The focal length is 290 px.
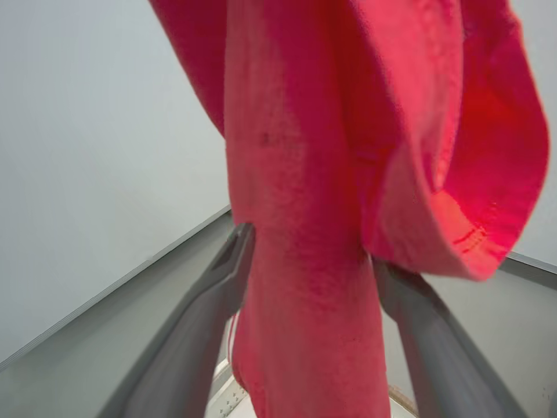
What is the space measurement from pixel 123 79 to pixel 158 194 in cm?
22.6

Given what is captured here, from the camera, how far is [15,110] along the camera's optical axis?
434mm

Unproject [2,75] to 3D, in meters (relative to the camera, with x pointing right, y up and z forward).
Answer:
(-0.394, 0.190, 0.414)

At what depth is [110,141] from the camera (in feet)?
1.763

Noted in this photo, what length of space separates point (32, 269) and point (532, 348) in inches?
35.26

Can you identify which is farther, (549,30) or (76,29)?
(76,29)

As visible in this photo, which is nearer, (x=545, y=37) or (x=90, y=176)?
(x=545, y=37)

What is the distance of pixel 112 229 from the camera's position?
58.1 cm

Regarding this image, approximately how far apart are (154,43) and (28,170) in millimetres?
308

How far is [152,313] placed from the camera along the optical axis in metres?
0.659

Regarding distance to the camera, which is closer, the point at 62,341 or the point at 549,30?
the point at 549,30

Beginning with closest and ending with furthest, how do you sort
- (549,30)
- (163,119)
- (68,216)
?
1. (549,30)
2. (68,216)
3. (163,119)

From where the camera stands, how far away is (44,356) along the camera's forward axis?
583mm

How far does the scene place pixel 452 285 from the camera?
60.2 centimetres

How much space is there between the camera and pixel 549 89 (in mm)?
393

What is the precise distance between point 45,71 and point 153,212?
0.298 meters

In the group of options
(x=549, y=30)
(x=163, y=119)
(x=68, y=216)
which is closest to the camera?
(x=549, y=30)

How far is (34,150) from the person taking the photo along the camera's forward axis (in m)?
0.462

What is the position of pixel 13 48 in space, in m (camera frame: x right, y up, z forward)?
(-0.382, 0.231, 0.415)

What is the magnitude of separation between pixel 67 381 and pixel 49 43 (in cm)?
58.8

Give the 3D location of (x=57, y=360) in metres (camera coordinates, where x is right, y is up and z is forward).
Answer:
(-0.440, -0.302, 0.583)

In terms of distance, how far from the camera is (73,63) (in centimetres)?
47.5

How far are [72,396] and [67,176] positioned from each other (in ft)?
1.289
